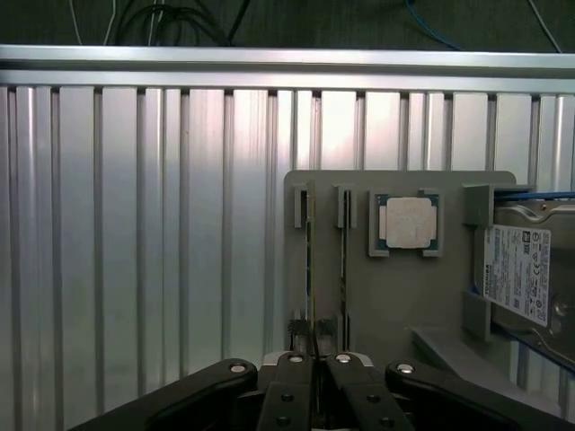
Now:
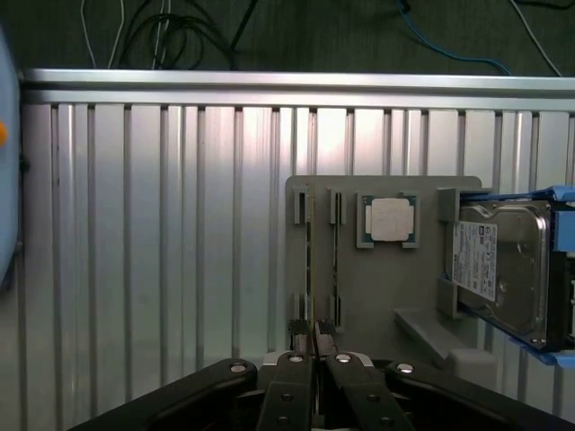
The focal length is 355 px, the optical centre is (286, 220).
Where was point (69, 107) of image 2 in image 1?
[29, 90]
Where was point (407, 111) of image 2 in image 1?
[428, 95]
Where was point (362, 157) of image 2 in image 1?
[374, 149]
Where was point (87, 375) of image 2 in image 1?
[52, 405]
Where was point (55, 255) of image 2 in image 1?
[13, 264]
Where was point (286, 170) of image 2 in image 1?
[284, 163]
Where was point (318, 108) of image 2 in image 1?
[323, 91]
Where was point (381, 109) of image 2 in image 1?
[397, 93]
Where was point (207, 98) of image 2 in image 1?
[191, 79]
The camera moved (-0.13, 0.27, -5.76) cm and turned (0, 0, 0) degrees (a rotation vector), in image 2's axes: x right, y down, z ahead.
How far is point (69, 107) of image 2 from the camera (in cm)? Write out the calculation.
Same point in image 1: (29, 90)
Lens distortion: small
Corrected for the turn = (29, 90) rotated by (0, 0, 0) degrees = (29, 90)
Shift in x = 29 − 69 = -40 px
Pixels from centre = 29 − 286 = -257 px
Depth = (focal length × move right − pixels from centre × move ahead) / shift = (355 × (-0.13) − (-257) × (-5.76)) / (-40) = (-46.15 − 1480.32) / (-40) = -1526.47 / (-40) = 38.2 cm
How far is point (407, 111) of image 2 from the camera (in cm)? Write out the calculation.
Same point in image 1: (428, 95)
Lens distortion: small
Corrected for the turn = (428, 95) rotated by (0, 0, 0) degrees = (428, 95)
Shift in x = 428 − 407 = 21 px
Pixels from centre = 428 − 286 = 142 px
Depth = (focal length × move right − pixels from centre × move ahead) / shift = (355 × (-0.13) − 142 × (-5.76)) / 21 = (-46.15 − (-817.92)) / 21 = 771.77 / 21 = 36.8 cm
